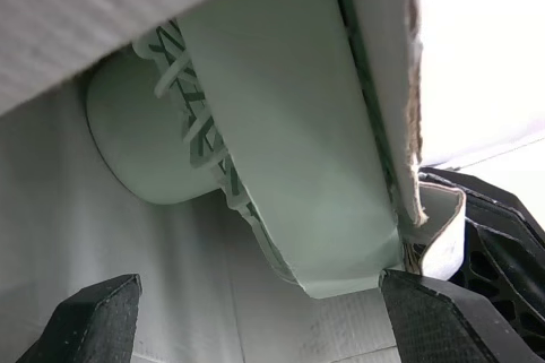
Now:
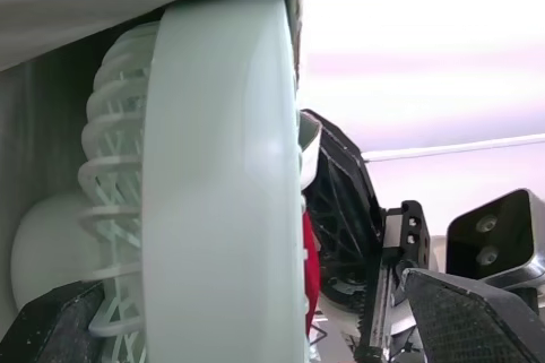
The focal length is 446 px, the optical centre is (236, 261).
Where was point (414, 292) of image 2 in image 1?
on the gripper
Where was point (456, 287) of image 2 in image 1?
on the gripper
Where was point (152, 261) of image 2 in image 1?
moved
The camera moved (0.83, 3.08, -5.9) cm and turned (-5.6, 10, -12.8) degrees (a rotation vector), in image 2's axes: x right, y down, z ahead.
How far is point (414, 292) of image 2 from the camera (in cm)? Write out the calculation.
Same point in image 1: it moves with the camera, so can't triangulate
Estimated depth ≈ 10.1 cm
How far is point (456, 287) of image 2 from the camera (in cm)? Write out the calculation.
Same point in image 1: it moves with the camera, so can't triangulate
Estimated depth ≈ 8.2 cm
